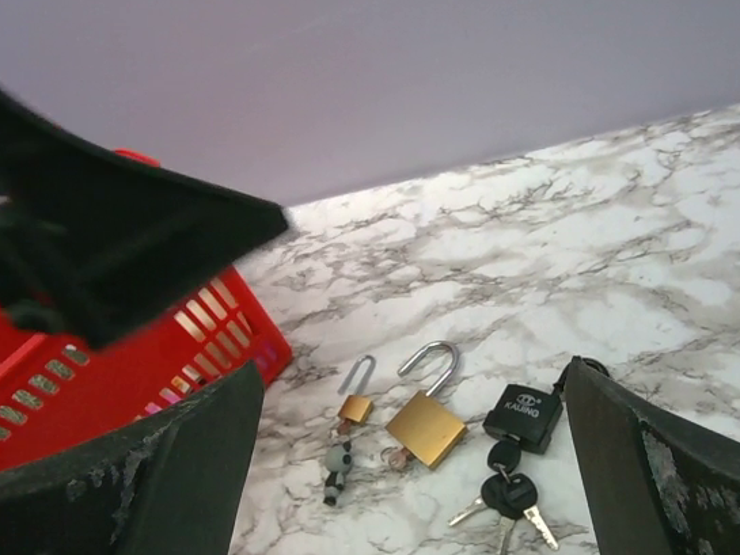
**Question:** Which way should I jog the tool to line it up with the smaller brass padlock seen at 356,409, left or right?
**Answer:** Left.

**Question:** Is the target, the panda charm, left or right of where the fingers are?
**Answer:** Left, no doubt.

**Question:** How far in front of the tool tip does the red basket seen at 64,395 sit along the gripper's pointing direction, ignoring sideways offset?
**Answer:** 149 millimeters from the fingertips.

**Question:** What direction, left or right, puts the gripper in line with the key seen at 519,494?
**Answer:** Right!

**Question:** How far forward along the gripper's axis does the key seen at 519,494 sit relative to the gripper's fingertips?
**Answer:** Roughly 79 millimeters.

